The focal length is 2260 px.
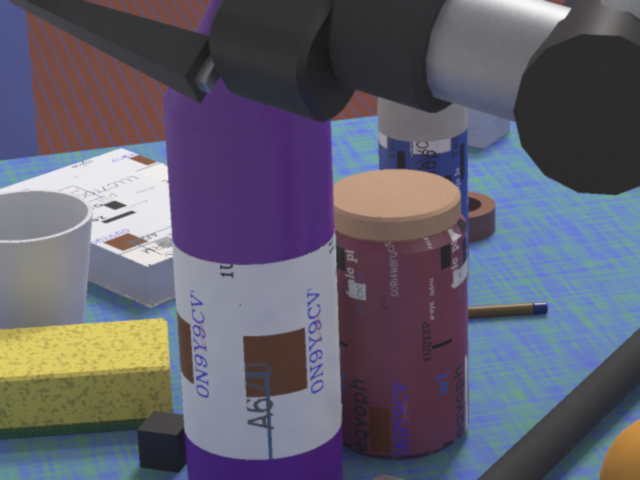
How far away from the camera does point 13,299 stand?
55.47 inches

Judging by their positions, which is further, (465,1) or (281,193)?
(281,193)

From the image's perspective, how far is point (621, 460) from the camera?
116.1cm

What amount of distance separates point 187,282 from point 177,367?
22.9 centimetres

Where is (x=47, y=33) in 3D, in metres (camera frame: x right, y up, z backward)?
(-0.579, 0.438, -4.791)

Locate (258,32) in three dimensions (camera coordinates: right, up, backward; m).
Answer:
(-0.025, 0.085, -0.926)

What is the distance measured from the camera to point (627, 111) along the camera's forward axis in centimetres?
86.1

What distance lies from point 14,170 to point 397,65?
884 millimetres

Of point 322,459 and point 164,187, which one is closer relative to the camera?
point 322,459

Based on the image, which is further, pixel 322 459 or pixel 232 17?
pixel 322 459

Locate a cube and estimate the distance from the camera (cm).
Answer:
(162, 442), 128.9 cm

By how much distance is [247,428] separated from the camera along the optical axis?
1214mm

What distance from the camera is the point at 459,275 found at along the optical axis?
1.270m

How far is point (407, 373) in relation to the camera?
127.1 centimetres

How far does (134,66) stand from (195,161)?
0.621ft

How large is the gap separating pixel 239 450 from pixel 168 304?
11.94 inches

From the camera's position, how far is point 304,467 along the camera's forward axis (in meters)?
1.230

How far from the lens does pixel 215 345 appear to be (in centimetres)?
120.1
